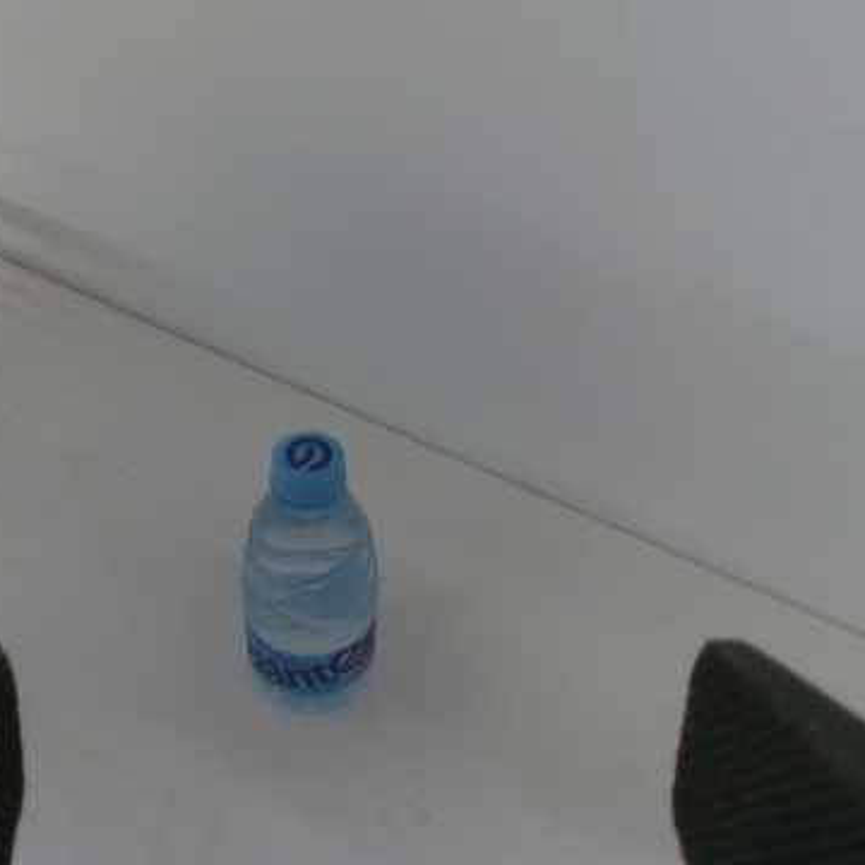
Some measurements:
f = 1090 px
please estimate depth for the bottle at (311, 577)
0.464m from the camera.
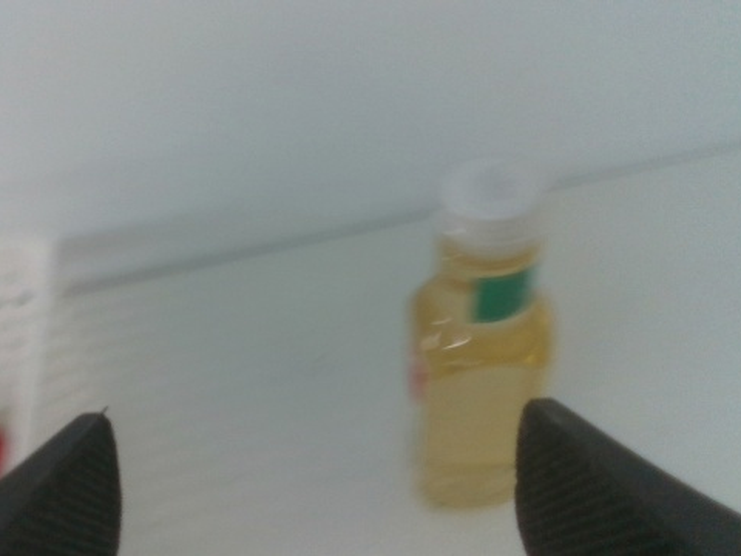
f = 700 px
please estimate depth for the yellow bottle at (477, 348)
0.305m from the camera.
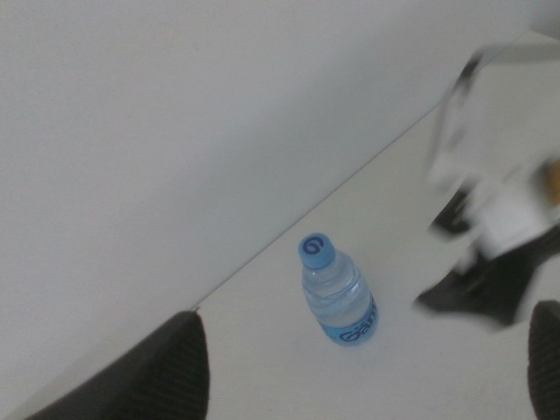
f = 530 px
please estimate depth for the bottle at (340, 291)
0.516m from the camera.
